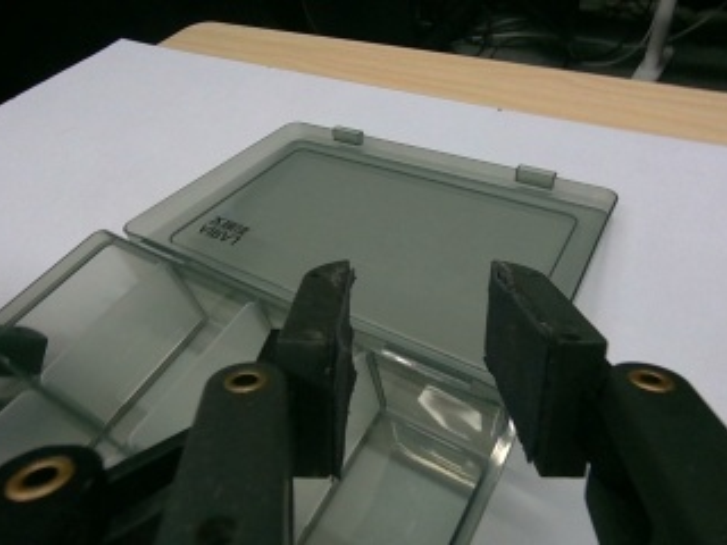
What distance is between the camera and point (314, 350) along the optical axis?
2.89 inches

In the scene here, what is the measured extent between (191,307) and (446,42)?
1.654 metres

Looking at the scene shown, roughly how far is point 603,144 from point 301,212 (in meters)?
0.173

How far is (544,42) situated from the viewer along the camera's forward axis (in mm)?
1629

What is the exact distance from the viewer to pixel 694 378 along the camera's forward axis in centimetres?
17.7

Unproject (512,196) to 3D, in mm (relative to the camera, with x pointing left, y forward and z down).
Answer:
(-77, 253, -39)

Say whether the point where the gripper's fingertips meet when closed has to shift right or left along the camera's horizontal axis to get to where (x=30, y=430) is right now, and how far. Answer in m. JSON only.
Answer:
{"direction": "left", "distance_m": 0.128}

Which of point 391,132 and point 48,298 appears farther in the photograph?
point 391,132

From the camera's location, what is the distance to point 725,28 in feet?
4.963

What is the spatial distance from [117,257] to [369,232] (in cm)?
12.0

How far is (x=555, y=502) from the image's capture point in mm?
158

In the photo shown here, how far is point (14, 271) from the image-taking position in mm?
284

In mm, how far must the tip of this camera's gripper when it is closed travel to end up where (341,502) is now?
94

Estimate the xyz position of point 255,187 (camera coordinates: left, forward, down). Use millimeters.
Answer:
(62, 287, -49)

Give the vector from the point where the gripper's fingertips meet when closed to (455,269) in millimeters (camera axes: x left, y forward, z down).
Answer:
(-31, 118, -8)

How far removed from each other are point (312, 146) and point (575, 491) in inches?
9.29

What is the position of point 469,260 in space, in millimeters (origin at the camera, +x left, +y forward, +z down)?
(-50, 231, -6)

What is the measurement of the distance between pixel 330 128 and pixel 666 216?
19.4cm

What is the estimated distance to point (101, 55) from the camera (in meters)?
0.478

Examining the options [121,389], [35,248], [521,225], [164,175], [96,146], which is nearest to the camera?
[121,389]

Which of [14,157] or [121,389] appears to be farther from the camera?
[14,157]

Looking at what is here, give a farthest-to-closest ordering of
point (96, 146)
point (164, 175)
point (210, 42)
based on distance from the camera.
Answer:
point (210, 42)
point (96, 146)
point (164, 175)

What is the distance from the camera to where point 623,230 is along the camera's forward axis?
8.98 inches

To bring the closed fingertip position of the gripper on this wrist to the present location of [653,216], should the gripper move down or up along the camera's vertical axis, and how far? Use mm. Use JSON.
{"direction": "up", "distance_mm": 33}

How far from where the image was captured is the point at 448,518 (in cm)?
16.0

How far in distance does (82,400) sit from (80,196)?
0.184 metres

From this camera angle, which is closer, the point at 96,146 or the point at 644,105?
the point at 644,105
